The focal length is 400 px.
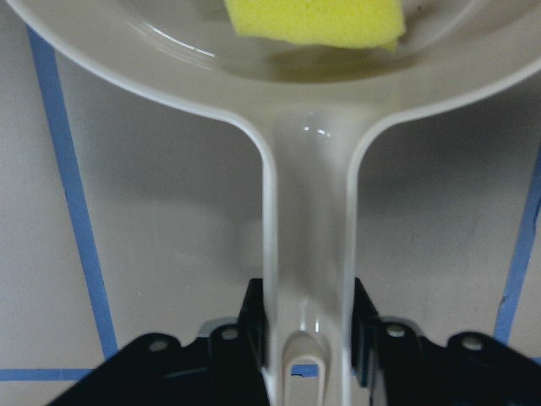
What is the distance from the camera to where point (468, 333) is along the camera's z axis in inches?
4.15

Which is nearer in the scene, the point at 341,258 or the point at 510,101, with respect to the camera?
the point at 341,258

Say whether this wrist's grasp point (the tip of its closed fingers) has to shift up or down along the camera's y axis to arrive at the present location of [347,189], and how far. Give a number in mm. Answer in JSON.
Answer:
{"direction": "up", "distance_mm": 43}

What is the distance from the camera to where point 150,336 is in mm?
108

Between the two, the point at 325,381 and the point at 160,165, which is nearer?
the point at 325,381

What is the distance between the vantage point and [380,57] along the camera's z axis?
174mm

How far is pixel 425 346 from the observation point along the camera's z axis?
0.11 meters

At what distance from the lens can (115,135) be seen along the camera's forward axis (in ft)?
0.63

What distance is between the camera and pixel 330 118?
149mm

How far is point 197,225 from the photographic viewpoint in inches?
8.30

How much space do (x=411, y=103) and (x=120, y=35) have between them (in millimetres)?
113

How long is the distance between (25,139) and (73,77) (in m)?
0.04

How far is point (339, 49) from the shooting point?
17.2 centimetres

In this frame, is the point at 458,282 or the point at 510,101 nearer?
the point at 510,101

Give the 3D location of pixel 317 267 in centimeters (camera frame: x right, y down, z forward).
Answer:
(1.6, 2.6, 15.9)

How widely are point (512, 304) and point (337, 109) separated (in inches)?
6.82

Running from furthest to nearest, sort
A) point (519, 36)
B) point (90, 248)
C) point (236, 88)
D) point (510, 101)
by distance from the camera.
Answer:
point (90, 248), point (510, 101), point (236, 88), point (519, 36)

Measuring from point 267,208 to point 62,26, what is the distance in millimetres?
90

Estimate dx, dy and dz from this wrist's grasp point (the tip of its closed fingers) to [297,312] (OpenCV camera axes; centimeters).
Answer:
(-0.3, 0.6, 0.2)

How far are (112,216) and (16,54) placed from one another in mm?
86

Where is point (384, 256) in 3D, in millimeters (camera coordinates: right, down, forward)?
(59, 30, 220)

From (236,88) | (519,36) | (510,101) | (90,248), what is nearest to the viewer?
(519,36)

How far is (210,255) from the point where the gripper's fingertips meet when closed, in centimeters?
7.7

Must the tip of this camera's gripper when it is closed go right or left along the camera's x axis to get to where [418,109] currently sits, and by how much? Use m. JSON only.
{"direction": "right", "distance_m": 0.035}

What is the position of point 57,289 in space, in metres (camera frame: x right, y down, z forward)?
(-0.125, 0.050, 0.225)

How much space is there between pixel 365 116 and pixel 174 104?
0.216 feet

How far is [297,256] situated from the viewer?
161 mm
